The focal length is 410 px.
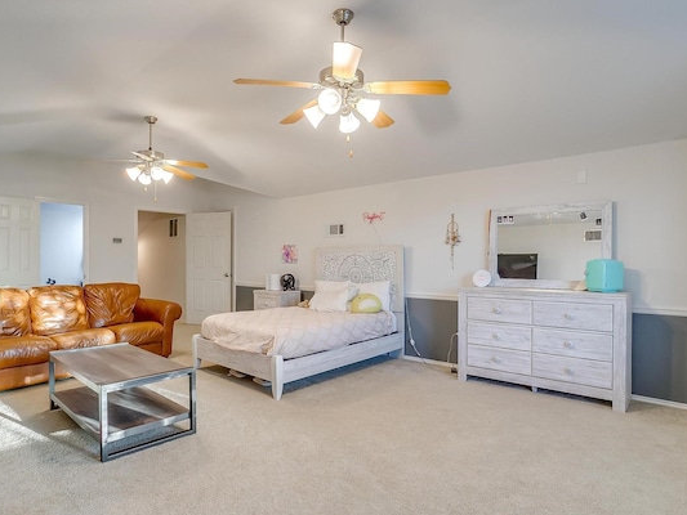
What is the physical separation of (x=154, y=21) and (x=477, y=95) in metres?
2.35

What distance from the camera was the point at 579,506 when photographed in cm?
203

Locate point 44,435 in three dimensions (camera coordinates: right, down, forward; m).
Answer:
(-2.04, 1.22, 2.71)

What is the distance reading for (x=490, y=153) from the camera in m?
4.19

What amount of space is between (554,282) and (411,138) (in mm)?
1996

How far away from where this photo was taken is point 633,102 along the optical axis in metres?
3.09

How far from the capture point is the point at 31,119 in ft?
12.8

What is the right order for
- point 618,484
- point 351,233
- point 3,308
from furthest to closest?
point 351,233
point 3,308
point 618,484

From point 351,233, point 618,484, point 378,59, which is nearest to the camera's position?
point 618,484

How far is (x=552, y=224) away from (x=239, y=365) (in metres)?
3.35

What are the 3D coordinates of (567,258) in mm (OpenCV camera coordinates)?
(2148, 9, 3959)

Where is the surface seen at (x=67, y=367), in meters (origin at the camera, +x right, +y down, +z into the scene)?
(-1.94, 0.78, 2.80)

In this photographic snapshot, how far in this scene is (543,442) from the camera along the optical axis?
9.01 feet

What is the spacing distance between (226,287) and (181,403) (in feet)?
13.1

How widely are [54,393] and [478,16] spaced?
3.95m

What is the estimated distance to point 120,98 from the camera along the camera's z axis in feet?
11.8

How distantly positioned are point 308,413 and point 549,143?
3219 millimetres

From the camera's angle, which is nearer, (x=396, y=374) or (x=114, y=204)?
(x=396, y=374)

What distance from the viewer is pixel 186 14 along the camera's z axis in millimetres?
2386

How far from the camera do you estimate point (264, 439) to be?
271cm

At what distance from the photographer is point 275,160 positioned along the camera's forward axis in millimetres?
5105

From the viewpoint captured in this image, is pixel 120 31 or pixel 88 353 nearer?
pixel 120 31
